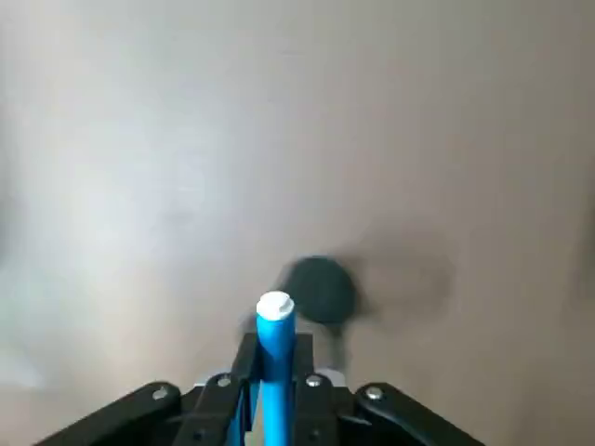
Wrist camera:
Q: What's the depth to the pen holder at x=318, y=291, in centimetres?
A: ~34.7 cm
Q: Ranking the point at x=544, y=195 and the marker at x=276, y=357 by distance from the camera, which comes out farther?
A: the point at x=544, y=195
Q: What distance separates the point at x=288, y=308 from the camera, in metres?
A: ~0.135 m
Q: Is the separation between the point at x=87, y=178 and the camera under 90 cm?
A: yep
